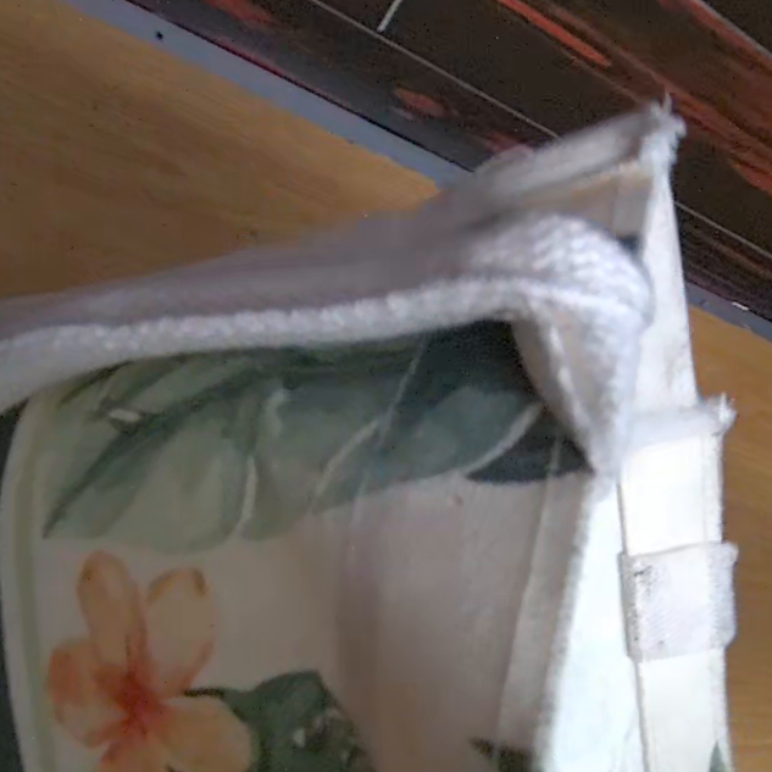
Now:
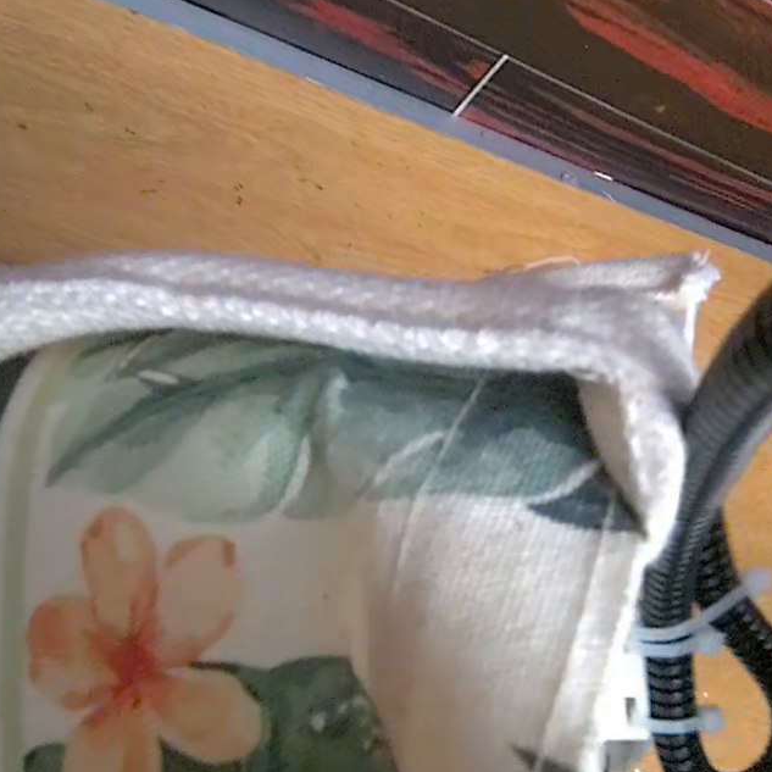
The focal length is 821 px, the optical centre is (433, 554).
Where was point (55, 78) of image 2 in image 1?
[281, 194]
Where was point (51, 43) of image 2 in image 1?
[282, 164]
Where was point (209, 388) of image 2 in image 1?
moved
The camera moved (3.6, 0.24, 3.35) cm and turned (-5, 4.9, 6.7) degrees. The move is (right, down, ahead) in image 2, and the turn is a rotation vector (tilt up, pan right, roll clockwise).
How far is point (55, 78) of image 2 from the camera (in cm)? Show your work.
Match in image 1: (281, 194)
Lens distortion: small, but non-square pixels can throw off triangulation
Estimated depth ~ 38.7 cm
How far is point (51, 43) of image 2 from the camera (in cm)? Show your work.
Match in image 1: (282, 164)
Lens distortion: small, but non-square pixels can throw off triangulation
Estimated depth ~ 39.0 cm
